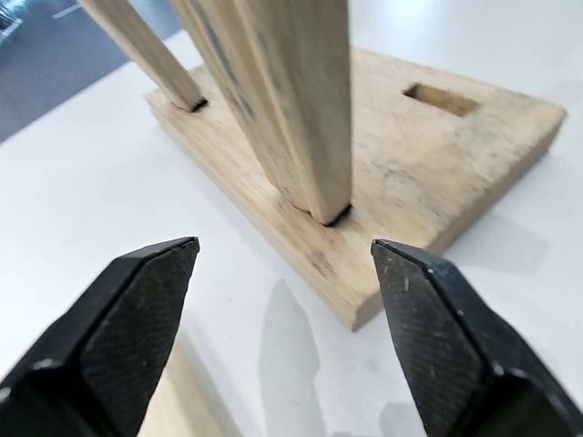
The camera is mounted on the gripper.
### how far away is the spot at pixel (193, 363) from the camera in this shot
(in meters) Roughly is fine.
Its depth is about 0.13 m.

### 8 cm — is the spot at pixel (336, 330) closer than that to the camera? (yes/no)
no

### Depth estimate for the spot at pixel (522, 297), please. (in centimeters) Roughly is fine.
11 cm, roughly.

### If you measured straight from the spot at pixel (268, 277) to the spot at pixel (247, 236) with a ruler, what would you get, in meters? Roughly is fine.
0.03 m or so.

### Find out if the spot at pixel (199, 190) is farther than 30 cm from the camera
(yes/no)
no

